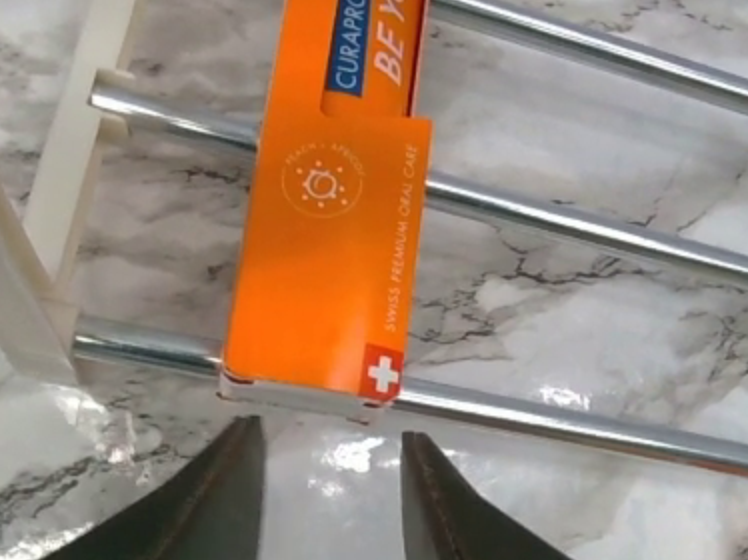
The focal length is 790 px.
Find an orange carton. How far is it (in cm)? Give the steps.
Position in the image: (319, 333)
Endpoints: (264, 117), (428, 143)
Apparent size = √((428 - 264)² + (143 - 117)²) = 166 px
True size ≈ 3.5 cm
Depth = focal length × true size / apparent size = 790 × 3.5 / 166 = 16.7 cm
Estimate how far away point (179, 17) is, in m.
0.228
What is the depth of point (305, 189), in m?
0.156
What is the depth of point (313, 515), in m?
0.207
